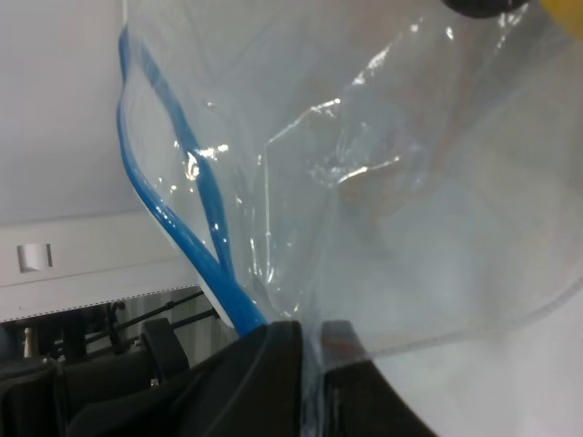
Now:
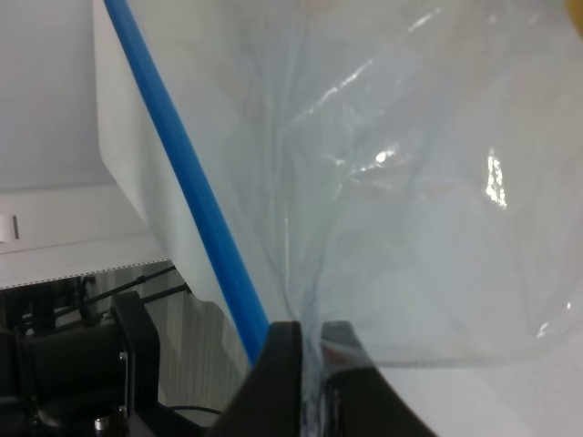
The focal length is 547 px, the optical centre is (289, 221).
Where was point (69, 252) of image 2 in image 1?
[100, 279]
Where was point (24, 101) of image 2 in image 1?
[57, 134]
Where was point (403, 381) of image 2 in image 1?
[432, 406]
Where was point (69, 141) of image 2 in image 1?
[100, 171]
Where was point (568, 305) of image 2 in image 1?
out of view
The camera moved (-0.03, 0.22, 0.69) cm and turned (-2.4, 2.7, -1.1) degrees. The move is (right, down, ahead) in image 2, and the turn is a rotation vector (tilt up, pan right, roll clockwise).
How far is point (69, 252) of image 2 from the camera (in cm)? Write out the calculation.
Same point in image 1: (100, 279)
Lens distortion: small
With the camera's turn undone = (100, 279) rotated by (2.4, -2.7, 1.1) degrees = (70, 253)
Shift in x = 70 - 69 = 1 px, too small to triangulate
Depth by eye ≈ 121.3 cm
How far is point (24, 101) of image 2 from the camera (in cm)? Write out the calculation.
Same point in image 1: (57, 134)
Lens distortion: small
With the camera's turn undone = (57, 134) rotated by (2.4, -2.7, 1.1) degrees = (26, 103)
Shift in x = 26 - 24 = 2 px, too small to triangulate
Depth by eye ≈ 80.7 cm
